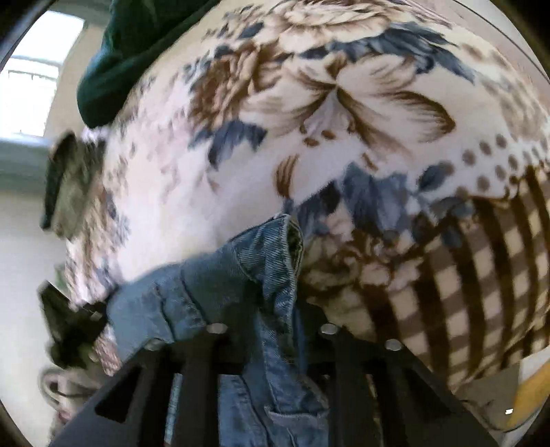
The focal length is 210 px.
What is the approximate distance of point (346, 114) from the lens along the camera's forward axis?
0.133 metres

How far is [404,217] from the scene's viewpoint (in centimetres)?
11.2

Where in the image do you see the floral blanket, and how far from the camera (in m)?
(309, 103), 0.148 m

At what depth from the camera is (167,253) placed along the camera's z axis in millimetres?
225

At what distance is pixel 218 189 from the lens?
0.190 metres

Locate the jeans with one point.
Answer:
(220, 279)

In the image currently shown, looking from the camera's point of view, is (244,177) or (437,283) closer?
(437,283)

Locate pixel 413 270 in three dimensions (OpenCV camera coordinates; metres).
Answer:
(0.085, 0.024, 0.107)

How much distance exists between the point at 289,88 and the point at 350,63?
61 mm

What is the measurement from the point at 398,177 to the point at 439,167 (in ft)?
0.104

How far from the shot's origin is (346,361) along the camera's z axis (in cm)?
5.6

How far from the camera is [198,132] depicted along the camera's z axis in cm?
21.2

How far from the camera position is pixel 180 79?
0.263 m

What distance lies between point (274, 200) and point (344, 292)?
0.278 ft

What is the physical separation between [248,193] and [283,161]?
4.0 cm

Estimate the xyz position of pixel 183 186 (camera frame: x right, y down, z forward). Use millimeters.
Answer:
(-103, -52, 217)

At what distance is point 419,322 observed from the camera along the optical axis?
0.331 ft

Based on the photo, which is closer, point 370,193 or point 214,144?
point 370,193

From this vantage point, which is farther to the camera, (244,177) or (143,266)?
(143,266)
